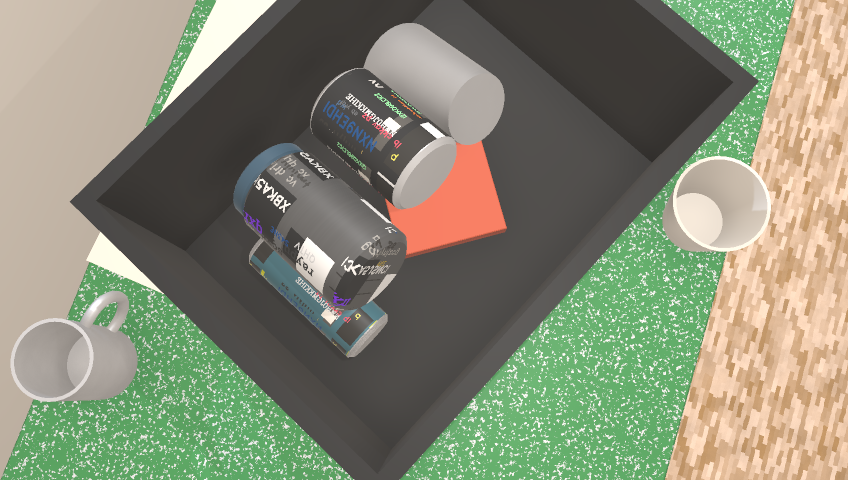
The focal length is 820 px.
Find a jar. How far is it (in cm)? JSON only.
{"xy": [319, 226], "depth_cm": 65.6}
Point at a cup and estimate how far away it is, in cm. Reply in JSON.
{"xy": [717, 206], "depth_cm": 79.8}
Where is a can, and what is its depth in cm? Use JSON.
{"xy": [383, 138], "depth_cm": 65.6}
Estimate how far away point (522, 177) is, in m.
0.804
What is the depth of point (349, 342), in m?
0.728
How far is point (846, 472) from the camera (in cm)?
161.0
